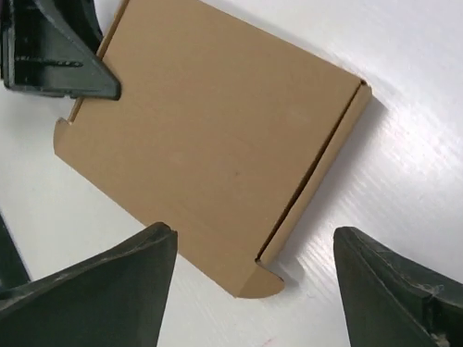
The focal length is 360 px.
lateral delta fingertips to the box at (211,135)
0.032 m to the left
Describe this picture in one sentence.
A flat brown cardboard box lies on a pale, shiny surface, with dark gripper fingers at the bottom and another dark gripper-like part touching it at the upper left.
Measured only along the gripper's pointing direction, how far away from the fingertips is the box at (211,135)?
0.110 m
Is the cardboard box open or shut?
Shut
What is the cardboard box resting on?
The cardboard box is on a pale, shiny flat surface.
